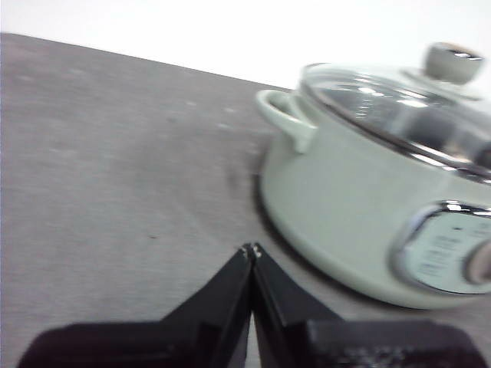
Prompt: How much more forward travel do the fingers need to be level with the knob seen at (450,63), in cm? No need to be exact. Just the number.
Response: 18

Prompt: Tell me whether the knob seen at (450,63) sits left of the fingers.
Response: no

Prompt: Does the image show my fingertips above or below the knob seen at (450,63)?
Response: below

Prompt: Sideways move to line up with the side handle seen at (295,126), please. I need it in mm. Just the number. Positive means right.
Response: 34

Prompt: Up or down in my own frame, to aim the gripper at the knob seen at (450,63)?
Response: up

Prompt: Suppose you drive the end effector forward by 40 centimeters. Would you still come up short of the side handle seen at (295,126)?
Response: no

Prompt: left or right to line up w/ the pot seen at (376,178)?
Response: right

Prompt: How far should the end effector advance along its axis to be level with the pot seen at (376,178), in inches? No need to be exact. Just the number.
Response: 4

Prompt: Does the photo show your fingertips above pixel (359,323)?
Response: yes

